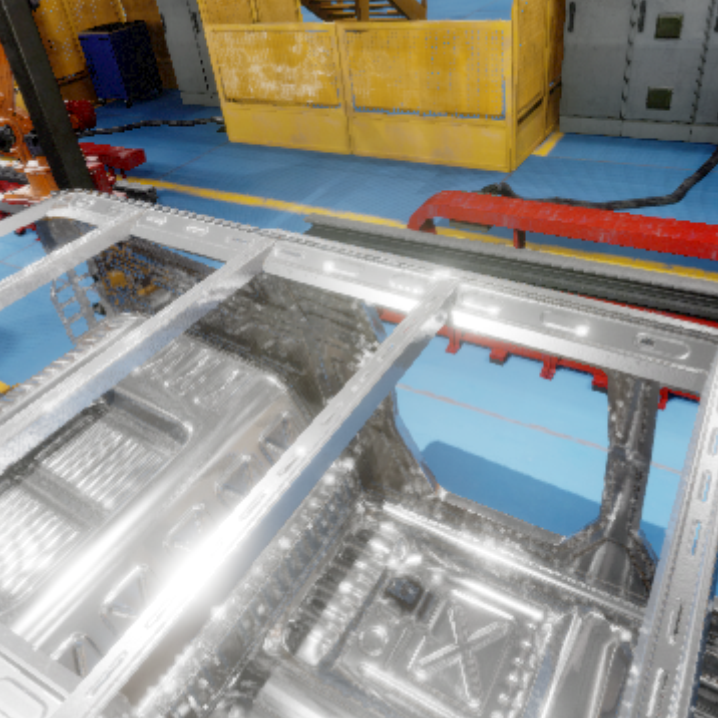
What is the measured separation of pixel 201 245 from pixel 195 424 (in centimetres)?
78

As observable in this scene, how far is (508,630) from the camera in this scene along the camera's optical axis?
8.31 ft

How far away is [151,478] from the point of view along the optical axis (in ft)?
7.70

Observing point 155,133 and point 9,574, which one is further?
point 155,133

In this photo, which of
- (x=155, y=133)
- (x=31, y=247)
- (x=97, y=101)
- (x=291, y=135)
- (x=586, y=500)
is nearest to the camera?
(x=586, y=500)

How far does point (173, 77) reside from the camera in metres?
11.1

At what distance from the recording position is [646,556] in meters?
2.22

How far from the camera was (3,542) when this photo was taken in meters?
2.32

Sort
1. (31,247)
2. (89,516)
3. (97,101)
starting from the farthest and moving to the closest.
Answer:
(97,101) > (31,247) > (89,516)

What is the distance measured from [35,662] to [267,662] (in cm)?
151

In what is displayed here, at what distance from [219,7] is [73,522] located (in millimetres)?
7392

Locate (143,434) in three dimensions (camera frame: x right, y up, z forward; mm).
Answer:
(-888, -295, 2675)

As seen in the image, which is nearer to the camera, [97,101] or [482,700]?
[482,700]

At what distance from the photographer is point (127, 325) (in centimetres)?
299

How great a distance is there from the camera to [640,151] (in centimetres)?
667

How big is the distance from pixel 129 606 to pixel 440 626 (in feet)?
3.78

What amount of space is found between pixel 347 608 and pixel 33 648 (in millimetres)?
1661

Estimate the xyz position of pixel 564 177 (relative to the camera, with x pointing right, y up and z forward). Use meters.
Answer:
(2.08, 1.86, 6.37)

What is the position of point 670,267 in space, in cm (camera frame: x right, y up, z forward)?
(238, 72, 489)

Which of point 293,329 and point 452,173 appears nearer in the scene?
point 293,329

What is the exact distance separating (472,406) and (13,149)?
5192mm

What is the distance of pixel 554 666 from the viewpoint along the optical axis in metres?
2.34

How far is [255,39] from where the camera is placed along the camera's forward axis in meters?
7.31
